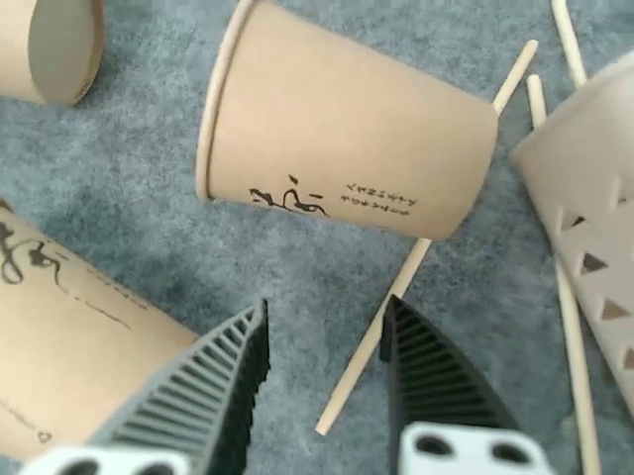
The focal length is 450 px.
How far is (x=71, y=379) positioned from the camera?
0.120 meters

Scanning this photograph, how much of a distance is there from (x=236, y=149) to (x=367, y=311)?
86mm

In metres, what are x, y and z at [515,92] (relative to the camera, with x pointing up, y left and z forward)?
(0.067, -0.092, 0.207)

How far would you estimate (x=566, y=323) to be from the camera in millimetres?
180

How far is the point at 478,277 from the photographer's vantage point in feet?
0.608

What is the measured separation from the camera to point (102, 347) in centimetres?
12.7

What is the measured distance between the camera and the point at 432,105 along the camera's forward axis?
0.138 meters

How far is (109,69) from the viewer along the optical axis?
8.15 inches

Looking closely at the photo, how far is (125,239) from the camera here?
187 mm

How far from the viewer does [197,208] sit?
7.51 inches

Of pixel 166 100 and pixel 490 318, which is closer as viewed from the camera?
pixel 490 318

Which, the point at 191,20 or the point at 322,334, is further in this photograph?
the point at 191,20

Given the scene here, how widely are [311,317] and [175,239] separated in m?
0.065

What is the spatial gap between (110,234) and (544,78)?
206 mm

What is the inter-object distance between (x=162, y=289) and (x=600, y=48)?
229 mm

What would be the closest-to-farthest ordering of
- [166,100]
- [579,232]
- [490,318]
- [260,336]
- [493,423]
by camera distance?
[493,423] < [260,336] < [579,232] < [490,318] < [166,100]

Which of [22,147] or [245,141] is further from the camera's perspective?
[22,147]

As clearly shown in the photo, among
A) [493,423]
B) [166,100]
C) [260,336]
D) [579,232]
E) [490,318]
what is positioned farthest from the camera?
[166,100]

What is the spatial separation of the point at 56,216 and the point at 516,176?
0.650 feet

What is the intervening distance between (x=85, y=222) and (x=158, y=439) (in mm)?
137

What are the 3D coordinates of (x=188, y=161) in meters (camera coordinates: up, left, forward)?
(0.033, 0.056, 0.196)

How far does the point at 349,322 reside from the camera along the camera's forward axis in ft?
0.593

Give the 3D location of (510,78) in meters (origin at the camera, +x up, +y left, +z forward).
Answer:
(0.073, -0.089, 0.205)
